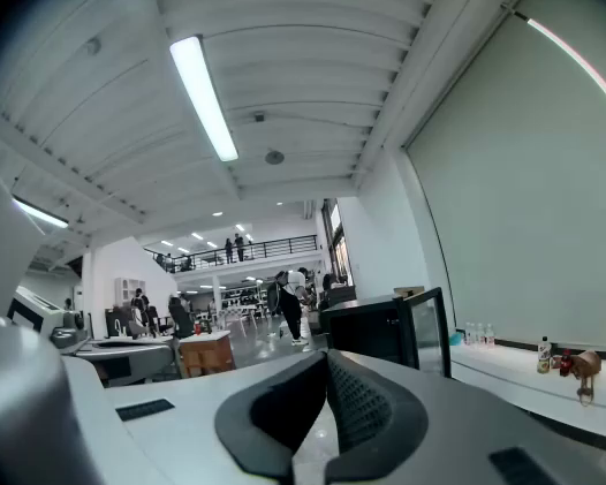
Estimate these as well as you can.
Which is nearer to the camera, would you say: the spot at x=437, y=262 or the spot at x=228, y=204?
Looking at the spot at x=437, y=262 and the spot at x=228, y=204, what sits nearer the lens is the spot at x=437, y=262.
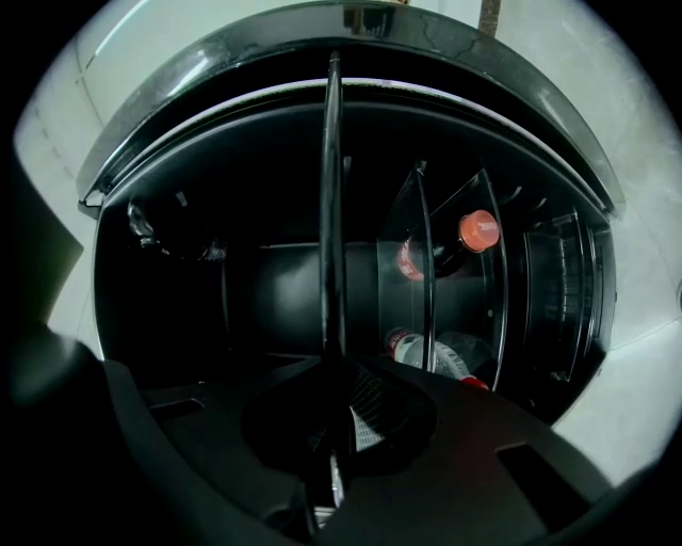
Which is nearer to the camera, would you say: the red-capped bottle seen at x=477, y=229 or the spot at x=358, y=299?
Looking at the red-capped bottle seen at x=477, y=229 and the spot at x=358, y=299, what sits nearer the lens is the red-capped bottle seen at x=477, y=229.
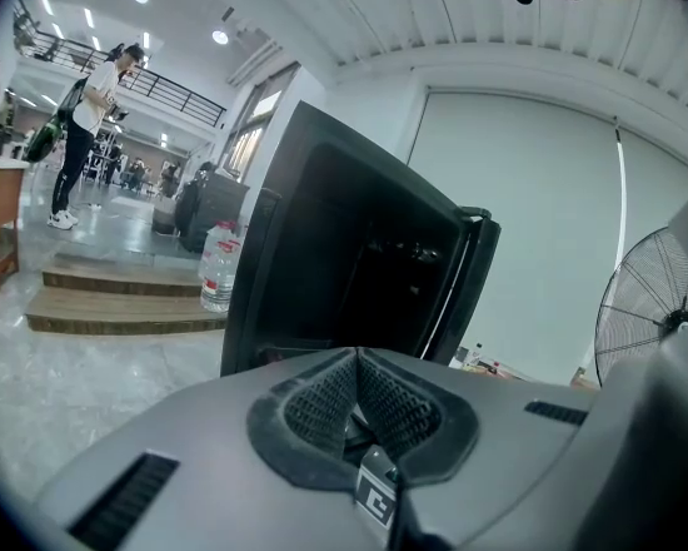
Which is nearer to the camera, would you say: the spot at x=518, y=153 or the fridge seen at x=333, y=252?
Looking at the spot at x=518, y=153 and the fridge seen at x=333, y=252, what sits nearer the lens is the fridge seen at x=333, y=252.
